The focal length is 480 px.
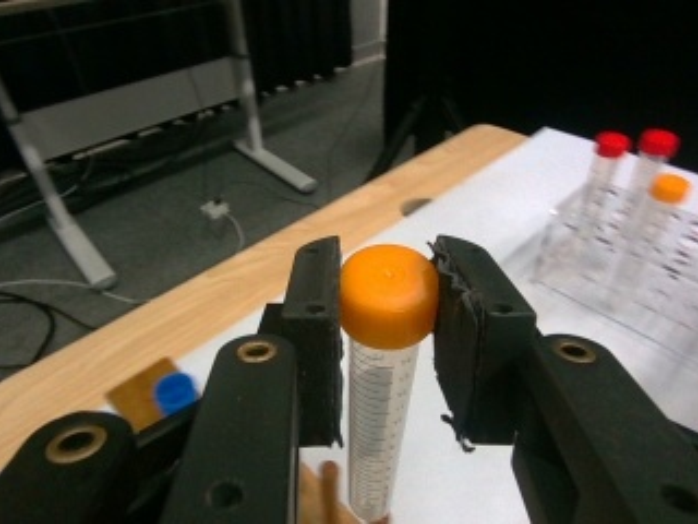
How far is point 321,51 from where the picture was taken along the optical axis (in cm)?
247.6

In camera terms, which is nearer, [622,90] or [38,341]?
[622,90]

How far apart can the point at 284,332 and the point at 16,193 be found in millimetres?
2100

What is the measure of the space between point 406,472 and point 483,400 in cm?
23.5

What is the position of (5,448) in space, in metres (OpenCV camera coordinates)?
(-0.240, 0.131, 0.325)

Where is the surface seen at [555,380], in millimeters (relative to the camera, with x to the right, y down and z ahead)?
(28, 16, 65)

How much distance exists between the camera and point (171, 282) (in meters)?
1.372

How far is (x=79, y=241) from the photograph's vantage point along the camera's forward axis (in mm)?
1470

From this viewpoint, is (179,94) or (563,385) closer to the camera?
(563,385)

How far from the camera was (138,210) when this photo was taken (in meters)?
1.664

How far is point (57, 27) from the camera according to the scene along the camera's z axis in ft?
5.050

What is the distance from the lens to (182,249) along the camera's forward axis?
4.866ft

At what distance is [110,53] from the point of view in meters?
1.689

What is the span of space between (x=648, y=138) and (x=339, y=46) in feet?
8.034

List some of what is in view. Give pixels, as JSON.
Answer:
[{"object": "orange-capped tube", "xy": [382, 402]}]

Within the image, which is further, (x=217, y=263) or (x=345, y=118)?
(x=345, y=118)

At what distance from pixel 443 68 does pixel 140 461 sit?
158.5 centimetres

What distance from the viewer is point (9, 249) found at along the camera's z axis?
4.948 feet
